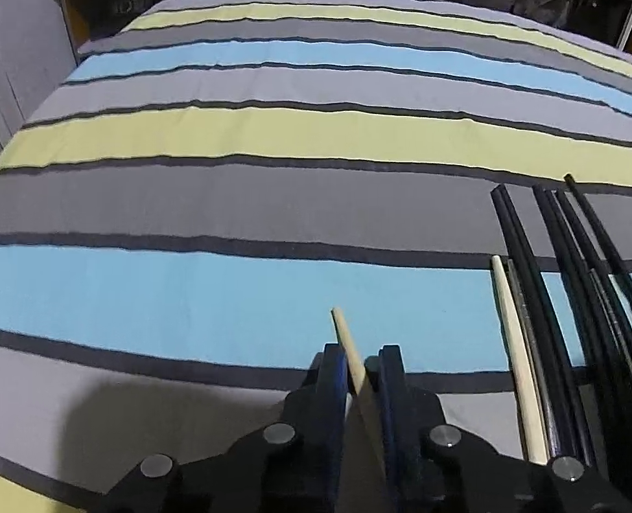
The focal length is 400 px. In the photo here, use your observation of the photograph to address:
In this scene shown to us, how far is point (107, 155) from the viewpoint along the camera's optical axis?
0.642 feet

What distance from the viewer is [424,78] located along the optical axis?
0.792ft

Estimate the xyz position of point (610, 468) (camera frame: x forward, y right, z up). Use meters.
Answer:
(0.095, 0.100, -0.076)

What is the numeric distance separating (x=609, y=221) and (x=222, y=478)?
0.20 m

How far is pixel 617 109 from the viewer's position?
23.8 centimetres

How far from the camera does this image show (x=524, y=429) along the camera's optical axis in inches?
4.34

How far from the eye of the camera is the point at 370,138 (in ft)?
0.65

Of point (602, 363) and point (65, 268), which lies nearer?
point (602, 363)

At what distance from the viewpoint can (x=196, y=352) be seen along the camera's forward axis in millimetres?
131

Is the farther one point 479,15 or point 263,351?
point 479,15

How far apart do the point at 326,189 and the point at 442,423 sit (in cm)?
11.8

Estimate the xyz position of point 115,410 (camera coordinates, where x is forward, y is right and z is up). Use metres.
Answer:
(0.118, -0.070, -0.052)

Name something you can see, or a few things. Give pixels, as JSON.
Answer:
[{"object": "pale wooden chopstick", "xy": [346, 337]}]

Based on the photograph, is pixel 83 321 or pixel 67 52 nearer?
pixel 83 321

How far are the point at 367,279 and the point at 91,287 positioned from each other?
113mm

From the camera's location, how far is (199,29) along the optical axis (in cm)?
30.4

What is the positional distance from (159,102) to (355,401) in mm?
211

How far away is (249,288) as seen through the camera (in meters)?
0.15
